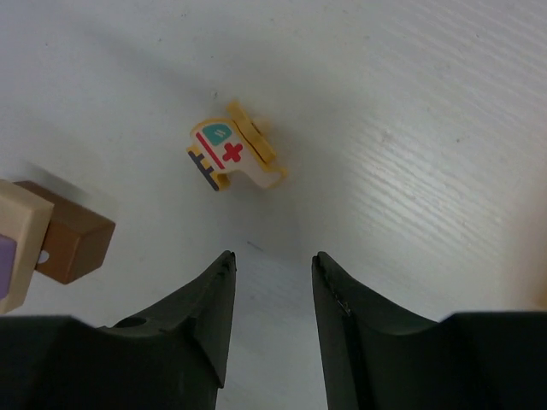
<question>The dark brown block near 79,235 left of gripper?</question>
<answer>Yes</answer>
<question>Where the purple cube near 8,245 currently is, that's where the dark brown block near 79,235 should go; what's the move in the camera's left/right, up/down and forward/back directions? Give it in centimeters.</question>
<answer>left 2.1, down 0.3, back 1.7</answer>
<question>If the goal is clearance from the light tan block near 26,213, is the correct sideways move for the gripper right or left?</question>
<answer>right</answer>
